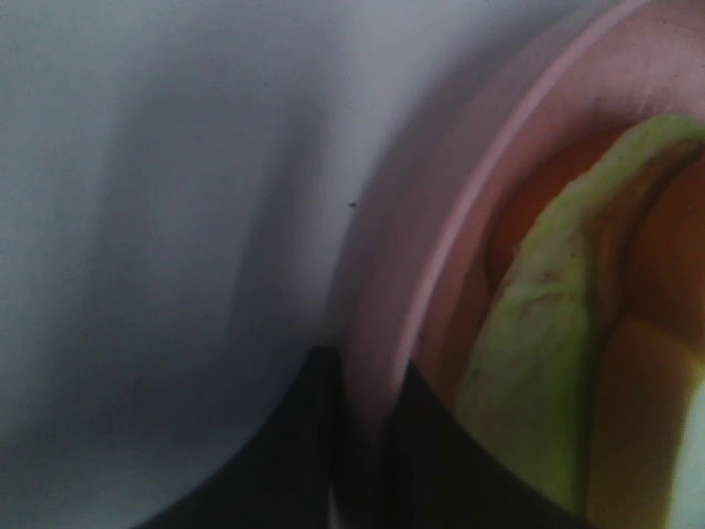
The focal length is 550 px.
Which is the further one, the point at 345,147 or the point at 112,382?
the point at 345,147

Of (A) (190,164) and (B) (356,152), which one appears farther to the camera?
(B) (356,152)

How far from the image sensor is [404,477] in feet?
0.237

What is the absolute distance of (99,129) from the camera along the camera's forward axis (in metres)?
0.095

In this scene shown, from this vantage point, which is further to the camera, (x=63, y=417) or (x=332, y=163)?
(x=332, y=163)

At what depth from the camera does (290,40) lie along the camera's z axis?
0.372 ft

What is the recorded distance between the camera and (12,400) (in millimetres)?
93

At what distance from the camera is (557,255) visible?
0.119 m

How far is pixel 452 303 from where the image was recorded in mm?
122

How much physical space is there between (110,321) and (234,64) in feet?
0.175

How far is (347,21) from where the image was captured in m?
0.121

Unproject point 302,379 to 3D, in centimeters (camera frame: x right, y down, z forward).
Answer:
(-0.9, 2.4, 9.9)

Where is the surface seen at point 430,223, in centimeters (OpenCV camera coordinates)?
(1.3, -0.3, 8.9)

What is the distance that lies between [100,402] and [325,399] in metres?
0.042

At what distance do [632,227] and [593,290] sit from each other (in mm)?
16

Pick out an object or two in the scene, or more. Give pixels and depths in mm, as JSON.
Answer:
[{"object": "sandwich", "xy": [528, 363], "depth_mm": 121}, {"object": "round pink plate", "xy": [441, 220], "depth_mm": 87}]

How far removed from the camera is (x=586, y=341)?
12.3cm
